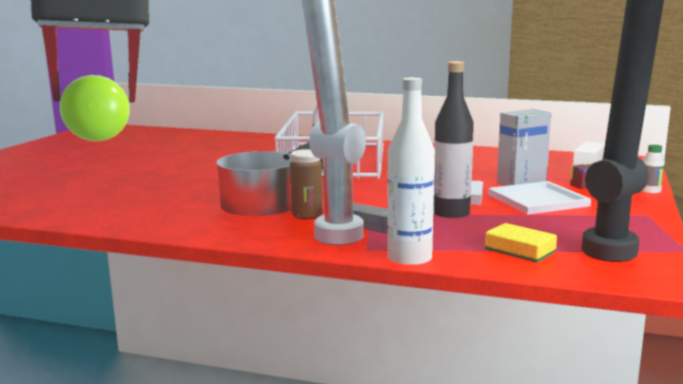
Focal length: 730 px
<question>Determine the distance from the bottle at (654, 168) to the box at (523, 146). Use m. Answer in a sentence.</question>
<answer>The estimated distance from the box at (523, 146) to the bottle at (654, 168) is 0.29 m.</answer>
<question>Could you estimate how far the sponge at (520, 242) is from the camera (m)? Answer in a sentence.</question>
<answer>The camera is separated from the sponge at (520, 242) by 1.22 m.</answer>
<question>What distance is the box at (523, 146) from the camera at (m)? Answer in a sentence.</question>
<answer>The estimated depth of the box at (523, 146) from the camera is 1.63 m.</answer>
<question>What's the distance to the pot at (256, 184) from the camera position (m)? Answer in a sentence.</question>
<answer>The pot at (256, 184) is at a depth of 1.46 m.</answer>
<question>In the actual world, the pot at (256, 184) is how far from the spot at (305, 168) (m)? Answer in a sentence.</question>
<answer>A straight line from the pot at (256, 184) to the spot at (305, 168) would be 0.11 m long.</answer>
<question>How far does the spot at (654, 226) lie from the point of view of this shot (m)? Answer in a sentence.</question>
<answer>The range from the camera to the spot at (654, 226) is 1.38 m.</answer>
